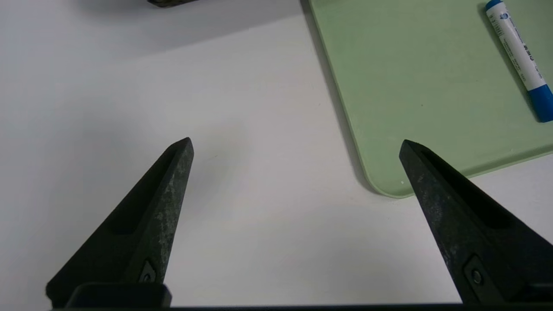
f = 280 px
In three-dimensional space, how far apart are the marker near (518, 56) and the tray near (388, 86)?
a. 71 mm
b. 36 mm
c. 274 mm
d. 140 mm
d
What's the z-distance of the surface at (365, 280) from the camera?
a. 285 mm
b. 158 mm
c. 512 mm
a
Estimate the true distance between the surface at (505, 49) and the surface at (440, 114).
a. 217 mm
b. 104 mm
b
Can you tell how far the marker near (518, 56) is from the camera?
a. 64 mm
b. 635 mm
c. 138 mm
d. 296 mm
d
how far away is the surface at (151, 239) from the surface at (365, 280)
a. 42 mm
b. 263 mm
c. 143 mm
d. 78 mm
b
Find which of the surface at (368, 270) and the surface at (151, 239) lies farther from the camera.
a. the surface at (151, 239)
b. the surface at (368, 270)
b
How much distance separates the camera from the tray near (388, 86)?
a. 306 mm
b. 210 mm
a
